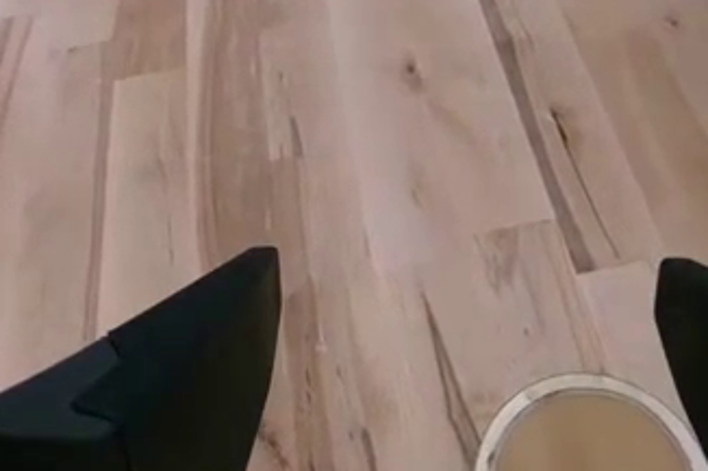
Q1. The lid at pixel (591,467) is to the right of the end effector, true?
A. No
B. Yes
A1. B

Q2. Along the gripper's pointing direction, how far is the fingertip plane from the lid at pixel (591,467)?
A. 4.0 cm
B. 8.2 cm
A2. A

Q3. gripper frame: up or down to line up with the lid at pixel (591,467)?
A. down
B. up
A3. A

